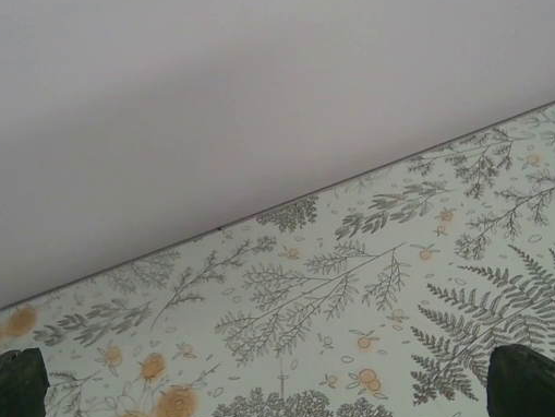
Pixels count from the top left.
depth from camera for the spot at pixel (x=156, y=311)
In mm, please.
approximately 395 millimetres
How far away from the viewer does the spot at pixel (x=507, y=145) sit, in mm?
approximately 432 millimetres
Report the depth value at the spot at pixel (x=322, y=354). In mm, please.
approximately 349 millimetres
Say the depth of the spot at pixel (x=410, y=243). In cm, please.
approximately 39 centimetres
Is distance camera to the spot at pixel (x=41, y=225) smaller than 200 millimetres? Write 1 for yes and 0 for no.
0
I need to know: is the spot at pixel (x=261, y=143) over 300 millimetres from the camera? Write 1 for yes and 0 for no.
1
